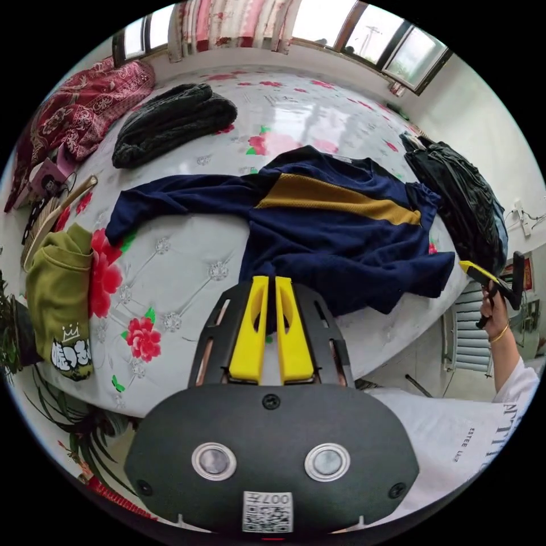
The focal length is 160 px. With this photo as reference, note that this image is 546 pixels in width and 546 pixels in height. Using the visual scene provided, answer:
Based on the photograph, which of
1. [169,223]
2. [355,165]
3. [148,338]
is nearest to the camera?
[148,338]

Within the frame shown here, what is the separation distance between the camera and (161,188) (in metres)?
0.26

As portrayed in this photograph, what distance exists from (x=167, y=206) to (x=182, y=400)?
12.53 inches

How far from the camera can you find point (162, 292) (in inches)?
9.40

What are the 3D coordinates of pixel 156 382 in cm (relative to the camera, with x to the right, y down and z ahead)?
(-20.9, 18.4, 19.6)

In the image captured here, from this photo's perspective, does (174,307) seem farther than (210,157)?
No

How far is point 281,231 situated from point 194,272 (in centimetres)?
16.9

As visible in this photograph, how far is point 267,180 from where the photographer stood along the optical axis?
0.889 ft

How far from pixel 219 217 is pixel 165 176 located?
8.09 inches

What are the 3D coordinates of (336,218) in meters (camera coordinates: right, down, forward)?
(0.130, -0.125, 0.306)

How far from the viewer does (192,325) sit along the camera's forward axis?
23.6cm

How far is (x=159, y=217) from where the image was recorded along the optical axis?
0.862 feet

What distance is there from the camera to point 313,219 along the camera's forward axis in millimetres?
298

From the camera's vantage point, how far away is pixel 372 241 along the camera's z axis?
303mm

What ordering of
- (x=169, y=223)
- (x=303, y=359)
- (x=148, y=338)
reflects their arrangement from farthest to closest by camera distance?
(x=169, y=223) > (x=148, y=338) > (x=303, y=359)

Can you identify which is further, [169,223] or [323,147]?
[323,147]

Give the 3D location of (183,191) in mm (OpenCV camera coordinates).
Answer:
(-178, -168, 256)

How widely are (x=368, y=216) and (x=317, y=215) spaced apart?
5.31 inches

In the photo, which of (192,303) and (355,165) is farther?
(355,165)

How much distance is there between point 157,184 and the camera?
26.4 centimetres

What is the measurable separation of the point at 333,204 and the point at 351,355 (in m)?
0.30

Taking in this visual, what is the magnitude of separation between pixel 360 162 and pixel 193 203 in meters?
0.50

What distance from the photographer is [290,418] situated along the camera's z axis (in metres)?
0.04
